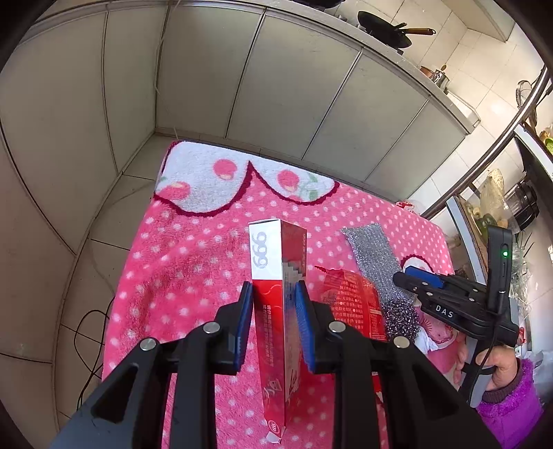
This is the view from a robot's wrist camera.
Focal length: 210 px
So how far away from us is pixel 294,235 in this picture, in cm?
11.4 centimeters

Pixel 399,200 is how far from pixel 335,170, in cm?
54.3 centimeters

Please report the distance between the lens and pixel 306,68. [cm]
63.6 centimeters

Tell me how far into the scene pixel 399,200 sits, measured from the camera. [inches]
49.1 inches

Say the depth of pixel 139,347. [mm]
60 millimeters

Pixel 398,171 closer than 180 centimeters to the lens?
yep

